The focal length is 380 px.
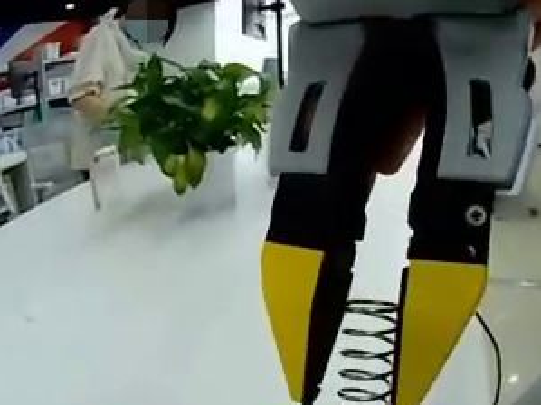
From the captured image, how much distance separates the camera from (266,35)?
2293 mm

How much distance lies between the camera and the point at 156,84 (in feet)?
2.368

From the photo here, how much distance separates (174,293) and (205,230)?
21.2 centimetres

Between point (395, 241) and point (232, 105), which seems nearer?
point (395, 241)

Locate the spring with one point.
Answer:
(366,340)

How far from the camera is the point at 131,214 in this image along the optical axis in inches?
34.00

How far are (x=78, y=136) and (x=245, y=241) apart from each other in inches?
46.27

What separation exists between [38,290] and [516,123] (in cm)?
69.2

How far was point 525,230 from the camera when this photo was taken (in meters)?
2.245

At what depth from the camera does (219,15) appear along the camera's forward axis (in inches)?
220.76

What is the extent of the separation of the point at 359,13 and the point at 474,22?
39mm

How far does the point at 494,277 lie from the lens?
1.778m

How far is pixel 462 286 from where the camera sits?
84mm

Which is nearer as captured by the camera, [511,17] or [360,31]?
[511,17]

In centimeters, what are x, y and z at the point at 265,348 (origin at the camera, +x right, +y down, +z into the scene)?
(-1.0, 15.3, 38.9)

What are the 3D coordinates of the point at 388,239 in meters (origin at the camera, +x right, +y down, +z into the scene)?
(0.190, 0.059, 0.598)

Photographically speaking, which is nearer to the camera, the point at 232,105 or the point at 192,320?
the point at 192,320

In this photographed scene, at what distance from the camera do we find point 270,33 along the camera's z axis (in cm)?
229.6
